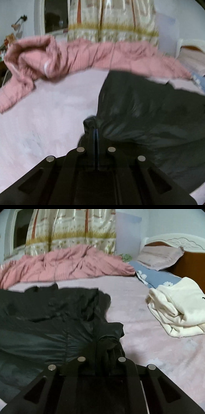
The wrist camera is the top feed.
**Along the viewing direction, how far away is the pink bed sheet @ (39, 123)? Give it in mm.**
The pink bed sheet @ (39, 123) sits about 208 mm away.

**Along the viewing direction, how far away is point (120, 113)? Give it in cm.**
I'd estimate 18.1 cm.

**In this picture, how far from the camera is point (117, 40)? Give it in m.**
1.002 m, roughly.

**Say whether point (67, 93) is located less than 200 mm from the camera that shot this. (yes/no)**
no

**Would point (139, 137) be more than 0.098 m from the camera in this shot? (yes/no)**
yes

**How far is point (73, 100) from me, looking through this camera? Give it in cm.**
Its depth is about 29.8 cm.

